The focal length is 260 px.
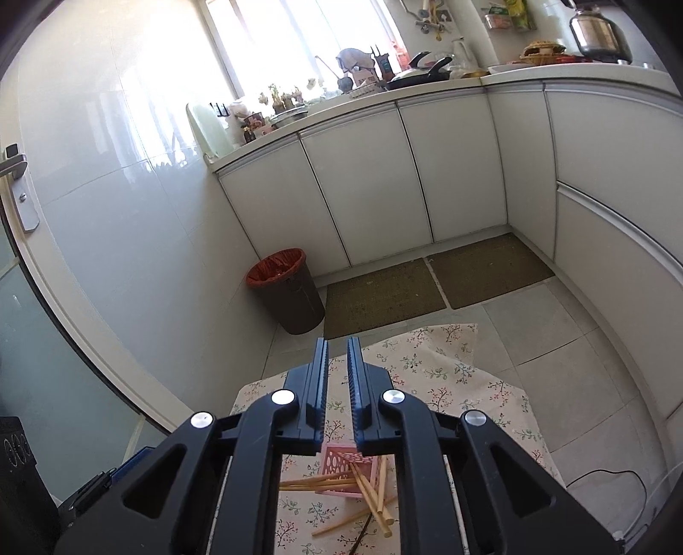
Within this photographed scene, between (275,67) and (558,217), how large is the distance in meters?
1.681

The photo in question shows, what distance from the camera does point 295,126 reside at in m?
0.862

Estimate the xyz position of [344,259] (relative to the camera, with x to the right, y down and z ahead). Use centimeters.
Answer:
(3.4, -10.3, 121.0)

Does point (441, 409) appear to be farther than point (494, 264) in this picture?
No

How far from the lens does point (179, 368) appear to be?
0.588m

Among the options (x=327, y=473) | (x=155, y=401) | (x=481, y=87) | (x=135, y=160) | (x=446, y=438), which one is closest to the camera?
(x=446, y=438)

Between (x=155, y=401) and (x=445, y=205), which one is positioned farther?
(x=445, y=205)

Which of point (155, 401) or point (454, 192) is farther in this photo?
point (454, 192)

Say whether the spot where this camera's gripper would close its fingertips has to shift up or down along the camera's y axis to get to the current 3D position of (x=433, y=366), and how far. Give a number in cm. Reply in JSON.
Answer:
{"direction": "down", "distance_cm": 12.3}

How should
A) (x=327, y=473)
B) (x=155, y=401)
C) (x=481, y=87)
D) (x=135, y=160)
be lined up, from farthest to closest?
1. (x=481, y=87)
2. (x=135, y=160)
3. (x=155, y=401)
4. (x=327, y=473)

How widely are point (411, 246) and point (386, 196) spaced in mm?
272

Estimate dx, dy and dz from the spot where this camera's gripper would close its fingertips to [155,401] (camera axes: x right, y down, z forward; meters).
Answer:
(-0.348, 0.191, 0.246)

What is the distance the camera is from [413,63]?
878mm

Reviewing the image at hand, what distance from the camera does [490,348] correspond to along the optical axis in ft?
2.289

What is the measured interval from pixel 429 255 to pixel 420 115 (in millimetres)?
648

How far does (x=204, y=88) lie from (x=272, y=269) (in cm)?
103.9

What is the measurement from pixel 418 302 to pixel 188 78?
1.476 m

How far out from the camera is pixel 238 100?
121.8 centimetres

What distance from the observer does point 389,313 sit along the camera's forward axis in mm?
1002

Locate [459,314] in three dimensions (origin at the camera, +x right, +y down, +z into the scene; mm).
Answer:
(434, 116, 862)

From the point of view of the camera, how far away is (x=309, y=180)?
0.999m

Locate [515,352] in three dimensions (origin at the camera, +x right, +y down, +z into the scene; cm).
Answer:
(54.2, 21.3, 64.5)

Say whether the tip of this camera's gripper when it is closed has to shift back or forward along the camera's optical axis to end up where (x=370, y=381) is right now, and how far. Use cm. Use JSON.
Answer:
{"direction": "back", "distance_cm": 4.1}

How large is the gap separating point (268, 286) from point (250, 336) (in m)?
0.216

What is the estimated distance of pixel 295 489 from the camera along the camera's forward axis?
0.794ft

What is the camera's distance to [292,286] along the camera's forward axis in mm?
966

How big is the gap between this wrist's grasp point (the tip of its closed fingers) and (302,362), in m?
0.881
